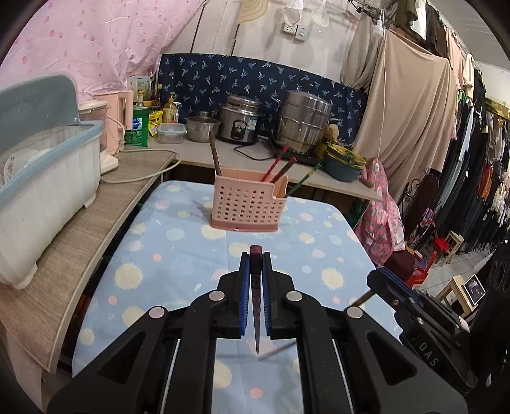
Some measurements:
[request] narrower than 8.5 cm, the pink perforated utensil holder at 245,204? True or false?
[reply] False.
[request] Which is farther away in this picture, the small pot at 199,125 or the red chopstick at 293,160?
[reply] The small pot.
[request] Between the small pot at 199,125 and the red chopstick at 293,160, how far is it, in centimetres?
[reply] 67.2 cm.
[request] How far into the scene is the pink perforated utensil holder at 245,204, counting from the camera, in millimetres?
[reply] 476 mm.
